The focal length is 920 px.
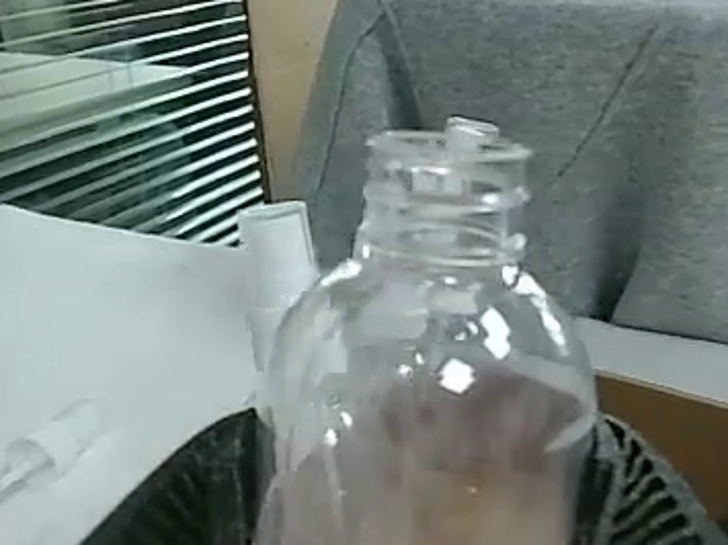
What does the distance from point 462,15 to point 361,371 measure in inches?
14.55

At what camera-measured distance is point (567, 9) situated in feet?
1.36

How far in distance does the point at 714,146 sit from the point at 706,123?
12 millimetres

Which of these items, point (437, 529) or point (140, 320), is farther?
point (140, 320)

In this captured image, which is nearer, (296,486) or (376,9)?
(296,486)

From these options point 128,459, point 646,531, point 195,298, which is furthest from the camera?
point 195,298

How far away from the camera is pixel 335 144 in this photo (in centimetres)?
52.9

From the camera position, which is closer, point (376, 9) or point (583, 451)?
point (583, 451)

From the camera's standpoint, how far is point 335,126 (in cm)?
52.4

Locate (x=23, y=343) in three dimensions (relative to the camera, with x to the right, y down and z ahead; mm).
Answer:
(-173, 36, 486)

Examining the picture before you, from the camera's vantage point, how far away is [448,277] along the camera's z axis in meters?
0.11

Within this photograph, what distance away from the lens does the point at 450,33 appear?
1.516 feet

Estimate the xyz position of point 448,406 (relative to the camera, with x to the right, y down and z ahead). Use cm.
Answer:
(1.0, 1.6, 11.1)

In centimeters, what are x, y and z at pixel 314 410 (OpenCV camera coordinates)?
(-0.6, 1.7, 11.5)

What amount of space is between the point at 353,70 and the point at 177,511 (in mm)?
419

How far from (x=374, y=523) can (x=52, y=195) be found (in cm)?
102.1

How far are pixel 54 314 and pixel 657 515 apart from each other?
18.04 inches

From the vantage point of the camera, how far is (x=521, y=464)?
11.4 centimetres

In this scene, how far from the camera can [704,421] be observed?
12.09 inches

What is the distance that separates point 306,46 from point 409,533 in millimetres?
1152

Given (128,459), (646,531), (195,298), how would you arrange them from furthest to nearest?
1. (195,298)
2. (128,459)
3. (646,531)

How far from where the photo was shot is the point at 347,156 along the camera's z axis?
0.53 m

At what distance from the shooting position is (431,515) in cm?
11.4
